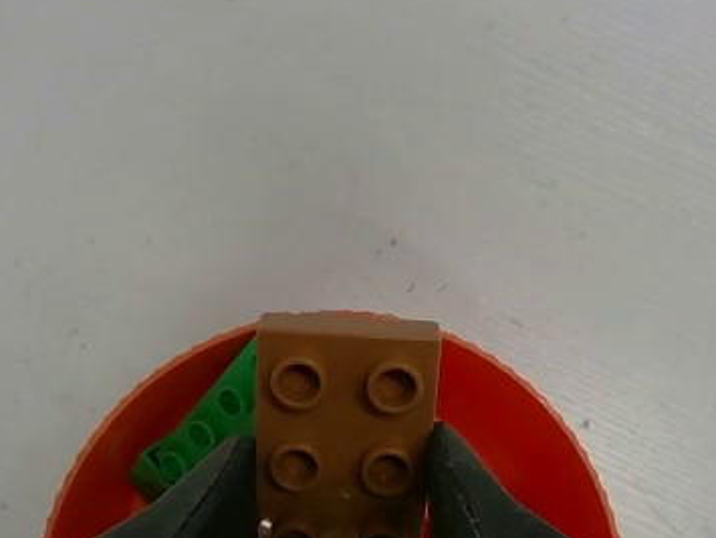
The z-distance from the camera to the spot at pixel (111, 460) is 21 cm.
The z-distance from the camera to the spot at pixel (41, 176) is 32 cm.
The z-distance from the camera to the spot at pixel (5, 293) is 31 cm.
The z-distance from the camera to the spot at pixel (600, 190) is 32 cm.
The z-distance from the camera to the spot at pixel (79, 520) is 20 cm.
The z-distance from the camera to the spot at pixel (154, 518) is 10 cm.
